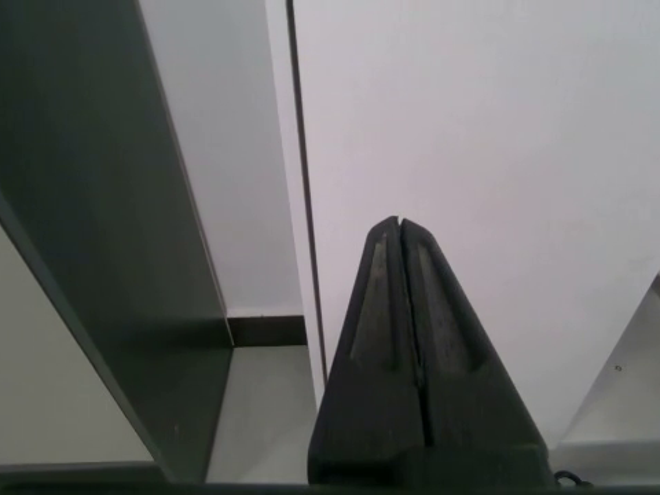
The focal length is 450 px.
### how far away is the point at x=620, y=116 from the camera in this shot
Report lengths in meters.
0.208

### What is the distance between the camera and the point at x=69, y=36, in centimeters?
32.5

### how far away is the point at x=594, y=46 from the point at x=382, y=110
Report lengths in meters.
0.095

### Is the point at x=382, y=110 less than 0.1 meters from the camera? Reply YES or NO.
NO

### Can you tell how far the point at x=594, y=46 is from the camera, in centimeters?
18.8

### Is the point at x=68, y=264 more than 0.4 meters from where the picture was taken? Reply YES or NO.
NO

